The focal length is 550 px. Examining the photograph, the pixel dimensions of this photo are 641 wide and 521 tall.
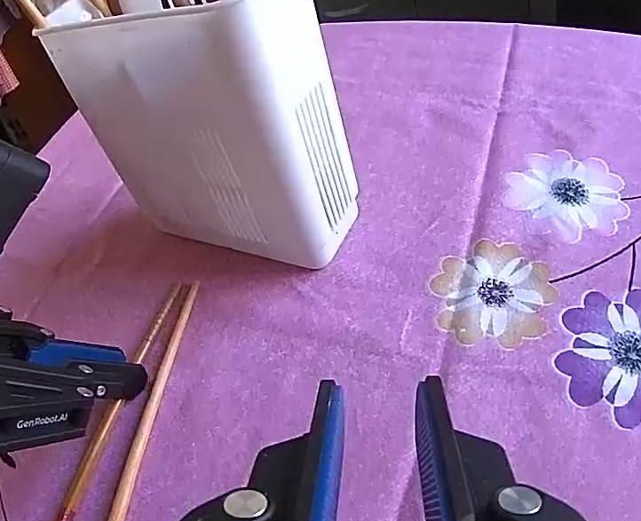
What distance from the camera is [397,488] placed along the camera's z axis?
0.208 meters

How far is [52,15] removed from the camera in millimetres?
244

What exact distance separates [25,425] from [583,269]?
0.847ft

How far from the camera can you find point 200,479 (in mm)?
231

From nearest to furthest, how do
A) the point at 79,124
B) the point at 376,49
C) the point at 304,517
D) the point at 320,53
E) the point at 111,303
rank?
the point at 304,517 → the point at 320,53 → the point at 111,303 → the point at 376,49 → the point at 79,124

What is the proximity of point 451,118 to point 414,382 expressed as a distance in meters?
0.198

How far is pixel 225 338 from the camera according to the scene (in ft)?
0.920

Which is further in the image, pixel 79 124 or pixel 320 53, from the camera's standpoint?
pixel 79 124

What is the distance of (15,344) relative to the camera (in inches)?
9.17

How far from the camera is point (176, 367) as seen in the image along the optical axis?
0.277m

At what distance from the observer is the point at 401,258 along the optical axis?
0.942 feet

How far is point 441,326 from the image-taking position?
25.3 centimetres

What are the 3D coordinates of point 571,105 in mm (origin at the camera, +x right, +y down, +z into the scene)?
(170, -108, 338)

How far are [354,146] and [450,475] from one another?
0.296m

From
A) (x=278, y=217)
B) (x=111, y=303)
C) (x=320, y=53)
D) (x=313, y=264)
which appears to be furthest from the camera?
(x=111, y=303)

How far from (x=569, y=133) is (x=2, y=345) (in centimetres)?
34.5

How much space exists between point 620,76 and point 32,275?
0.457 metres

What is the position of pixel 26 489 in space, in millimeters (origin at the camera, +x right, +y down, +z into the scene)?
(-162, 122, 247)

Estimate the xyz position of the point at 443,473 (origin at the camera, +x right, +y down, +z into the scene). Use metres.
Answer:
(0.020, 0.036, 0.086)

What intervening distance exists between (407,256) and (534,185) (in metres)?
0.089

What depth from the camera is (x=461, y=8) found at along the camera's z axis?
1.699 m

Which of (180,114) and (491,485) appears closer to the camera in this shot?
(491,485)

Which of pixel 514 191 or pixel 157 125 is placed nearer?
pixel 157 125
